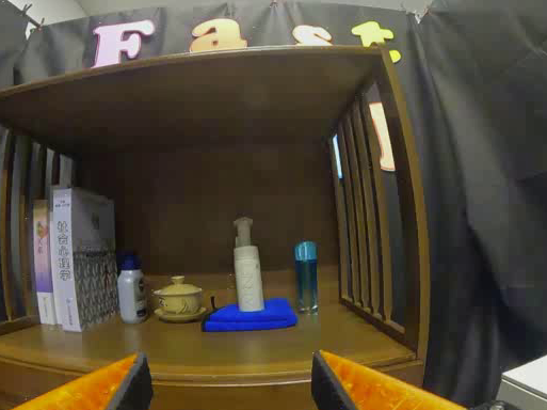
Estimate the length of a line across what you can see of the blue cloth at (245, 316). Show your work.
True span: about 13.3 cm
Opposite edges: (206, 321), (293, 311)
Span in pixels = sqrt((293 - 206)^2 + (321 - 311)^2) = 88 px
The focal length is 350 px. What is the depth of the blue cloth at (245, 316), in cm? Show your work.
Depth = focal length * true span / span in pixels = 350 * 13.3 / 88 = 52.9 cm
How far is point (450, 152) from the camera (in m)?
1.131
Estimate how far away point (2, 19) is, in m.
1.089
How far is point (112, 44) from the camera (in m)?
1.294
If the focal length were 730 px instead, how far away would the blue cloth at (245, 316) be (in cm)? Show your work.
Depth = focal length * true span / span in pixels = 730 * 13.3 / 88 = 110.3 cm
